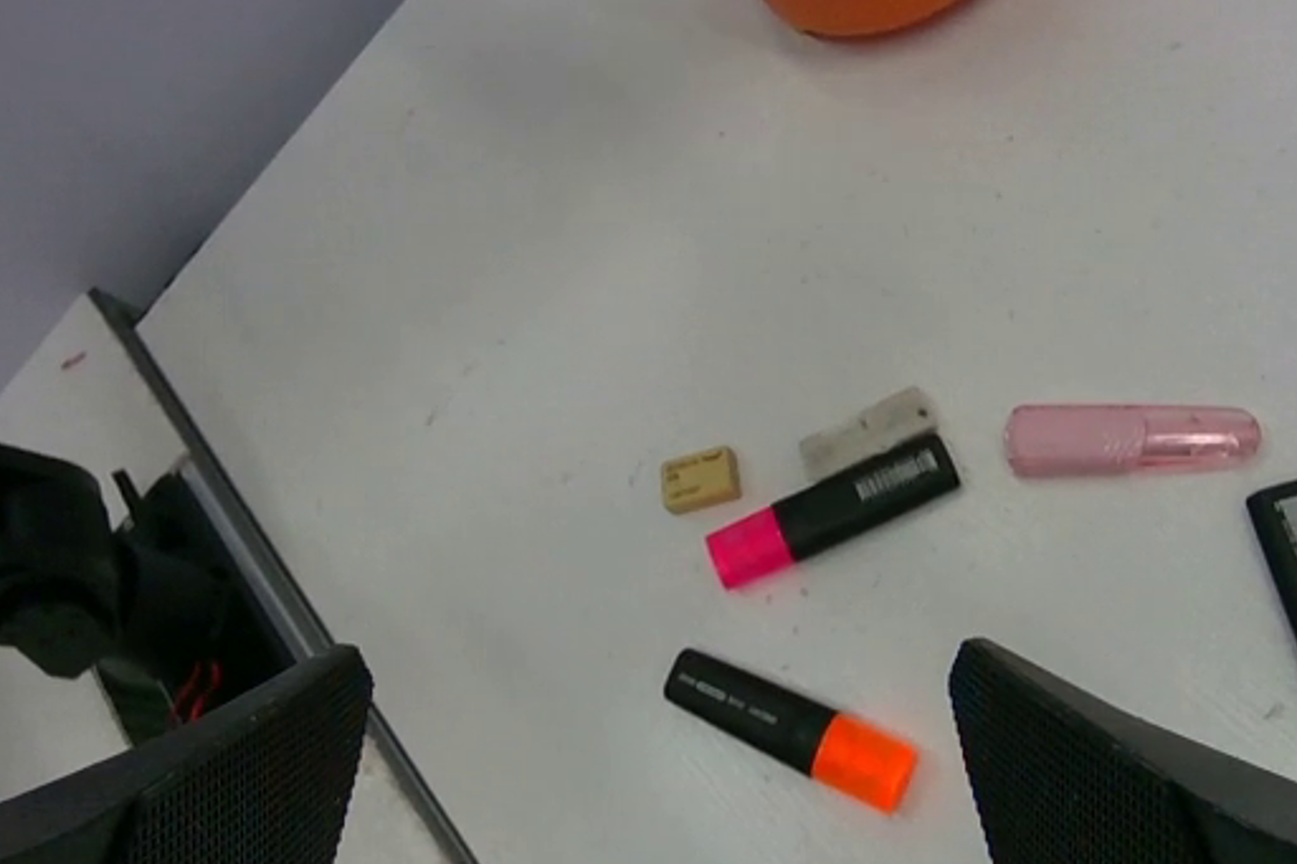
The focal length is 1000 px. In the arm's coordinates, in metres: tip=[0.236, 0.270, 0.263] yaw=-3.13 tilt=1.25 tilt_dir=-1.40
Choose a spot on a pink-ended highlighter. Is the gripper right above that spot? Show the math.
Pink-ended highlighter: pixel (829, 510)
Going straight down, the gripper lands at: (969, 776)
Gap right in the image ≈ -0.043 m
Gap up in the image ≈ 0.105 m
Image right, in the arm's axes = (cos(yaw), sin(yaw)) = (cos(-3.13), sin(-3.13)) = (-1.000, -0.012)
Image up, in the arm's axes = (-sin(yaw), cos(yaw)) = (0.012, -1.000)
Move = gap right × image right + gap up × image up = -0.043 × (-1.000, -0.012) + 0.105 × (0.012, -1.000) = (0.044, -0.104) m
New position = tip + move = (0.236, 0.270) + (0.044, -0.104) = (0.280, 0.166) m
Distance to move = √(0.044² + (-0.104)²) = 0.113 m
Lined up (within 0.02 m)? 0.113 ≥ 0.02, so no
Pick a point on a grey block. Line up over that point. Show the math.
Grey block: pixel (862, 432)
Going straight down, the gripper lands at: (969, 776)
Gap right in the image ≈ -0.027 m
Gap up in the image ≈ 0.137 m
Image right, in the arm's axes = (cos(yaw), sin(yaw)) = (cos(-3.13), sin(-3.13)) = (-1.000, -0.012)
Image up, in the arm's axes = (-sin(yaw), cos(yaw)) = (0.012, -1.000)
Move = gap right × image right + gap up × image up = -0.027 × (-1.000, -0.012) + 0.137 × (0.012, -1.000) = (0.029, -0.137) m
New position = tip + move = (0.236, 0.270) + (0.029, -0.137) = (0.265, 0.133) m
Distance to move = √(0.029² + (-0.137)²) = 0.140 m
Lined up before moving (within 0.02 m)? 0.140 ≥ 0.02, so no
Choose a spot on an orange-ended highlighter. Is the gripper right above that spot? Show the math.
Orange-ended highlighter: pixel (789, 728)
Going straight down, the gripper lands at: (969, 776)
Gap right in the image ≈ -0.063 m
Gap up in the image ≈ 0.019 m
Image right, in the arm's axes = (cos(yaw), sin(yaw)) = (cos(-3.13), sin(-3.13)) = (-1.000, -0.012)
Image up, in the arm's axes = (-sin(yaw), cos(yaw)) = (0.012, -1.000)
Move = gap right × image right + gap up × image up = -0.063 × (-1.000, -0.012) + 0.019 × (0.012, -1.000) = (0.063, -0.018) m
New position = tip + move = (0.236, 0.270) + (0.063, -0.018) = (0.299, 0.252) m
Distance to move = √(0.063² + (-0.018)²) = 0.066 m
Lined up (within 0.02 m)? 0.066 ≥ 0.02, so no
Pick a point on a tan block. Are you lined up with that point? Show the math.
Tan block: pixel (700, 482)
Going straight down, the gripper lands at: (969, 776)
Gap right in the image ≈ -0.101 m
Gap up in the image ≈ 0.127 m
Image right, in the arm's axes = (cos(yaw), sin(yaw)) = (cos(-3.13), sin(-3.13)) = (-1.000, -0.012)
Image up, in the arm's axes = (-sin(yaw), cos(yaw)) = (0.012, -1.000)
Move = gap right × image right + gap up × image up = -0.101 × (-1.000, -0.012) + 0.127 × (0.012, -1.000) = (0.103, -0.126) m
New position = tip + move = (0.236, 0.270) + (0.103, -0.126) = (0.339, 0.144) m
Distance to move = √(0.103² + (-0.126)²) = 0.163 m
Lined up (within 0.02 m)? 0.163 ≥ 0.02, so no
